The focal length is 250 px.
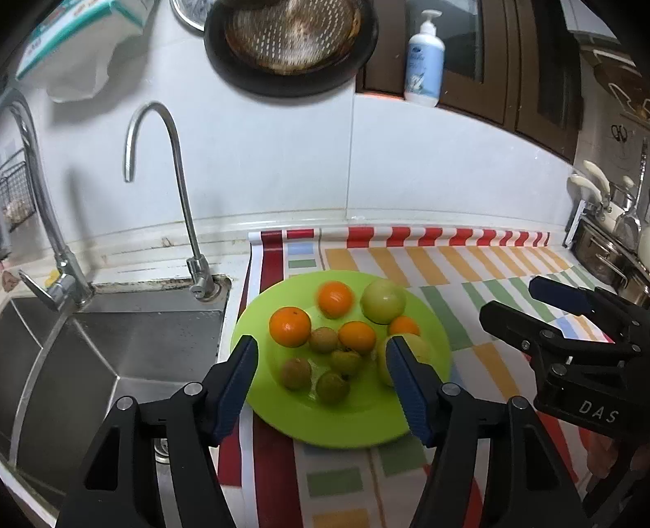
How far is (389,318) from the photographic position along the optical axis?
256mm

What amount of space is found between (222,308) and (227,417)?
0.264 meters

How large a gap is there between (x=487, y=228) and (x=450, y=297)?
23.4 cm

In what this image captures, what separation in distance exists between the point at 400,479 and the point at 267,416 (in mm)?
118

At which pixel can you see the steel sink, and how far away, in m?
(132,342), 0.317 m

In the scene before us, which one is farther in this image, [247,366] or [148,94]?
[148,94]

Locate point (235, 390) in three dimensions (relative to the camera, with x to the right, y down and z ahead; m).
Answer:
(-0.033, 0.047, 0.081)

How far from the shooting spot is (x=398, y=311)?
0.841 ft

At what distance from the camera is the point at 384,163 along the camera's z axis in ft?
1.197

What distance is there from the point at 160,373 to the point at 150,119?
437 millimetres

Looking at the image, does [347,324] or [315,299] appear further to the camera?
[315,299]

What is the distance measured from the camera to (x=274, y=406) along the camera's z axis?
0.176 metres

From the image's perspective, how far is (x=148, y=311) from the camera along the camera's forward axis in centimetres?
29.8

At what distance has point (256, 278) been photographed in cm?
34.4

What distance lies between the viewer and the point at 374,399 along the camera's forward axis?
19.5 cm

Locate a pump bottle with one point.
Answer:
(423,63)

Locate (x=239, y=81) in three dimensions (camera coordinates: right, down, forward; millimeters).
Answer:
(-110, -240, 251)

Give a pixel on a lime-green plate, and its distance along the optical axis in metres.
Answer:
[284,419], 0.166 metres

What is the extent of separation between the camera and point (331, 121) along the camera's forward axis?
31.8 cm

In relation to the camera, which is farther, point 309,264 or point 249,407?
point 309,264

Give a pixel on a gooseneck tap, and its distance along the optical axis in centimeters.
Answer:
(183, 194), 25.0 centimeters
